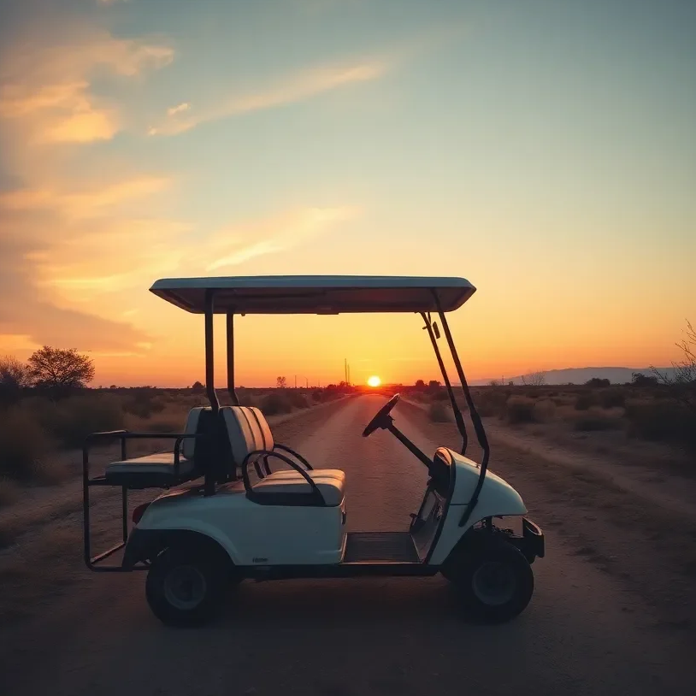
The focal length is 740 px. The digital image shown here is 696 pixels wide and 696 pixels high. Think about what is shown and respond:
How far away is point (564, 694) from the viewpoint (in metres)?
4.26

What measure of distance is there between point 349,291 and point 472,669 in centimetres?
307

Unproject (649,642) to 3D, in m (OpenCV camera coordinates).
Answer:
(2.12, 2.07, 5.21)

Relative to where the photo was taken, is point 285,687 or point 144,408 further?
point 144,408

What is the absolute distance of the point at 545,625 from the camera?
550 centimetres

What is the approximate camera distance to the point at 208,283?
5.69m

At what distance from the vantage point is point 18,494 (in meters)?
13.3

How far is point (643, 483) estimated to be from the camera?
45.0 ft

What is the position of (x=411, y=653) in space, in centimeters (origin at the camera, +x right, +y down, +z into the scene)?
(43, 206, 496)

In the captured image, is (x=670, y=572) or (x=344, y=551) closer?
(x=344, y=551)

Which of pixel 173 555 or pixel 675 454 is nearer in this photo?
pixel 173 555

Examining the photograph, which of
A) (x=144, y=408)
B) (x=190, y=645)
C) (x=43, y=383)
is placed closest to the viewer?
(x=190, y=645)

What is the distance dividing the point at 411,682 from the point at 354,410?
43.1m

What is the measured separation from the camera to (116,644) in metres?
5.26

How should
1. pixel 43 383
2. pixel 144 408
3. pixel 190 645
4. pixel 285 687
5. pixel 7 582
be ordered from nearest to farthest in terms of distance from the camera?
pixel 285 687, pixel 190 645, pixel 7 582, pixel 144 408, pixel 43 383

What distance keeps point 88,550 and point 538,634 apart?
345 centimetres

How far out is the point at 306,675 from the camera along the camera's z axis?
15.1 feet

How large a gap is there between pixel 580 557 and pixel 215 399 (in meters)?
4.49

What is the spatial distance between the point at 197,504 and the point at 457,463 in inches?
81.4

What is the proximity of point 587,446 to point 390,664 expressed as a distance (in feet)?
58.8

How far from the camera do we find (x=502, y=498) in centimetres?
567

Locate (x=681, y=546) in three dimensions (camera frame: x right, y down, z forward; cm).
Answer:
(368, 220, 820)

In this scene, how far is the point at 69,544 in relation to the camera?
8.83 meters
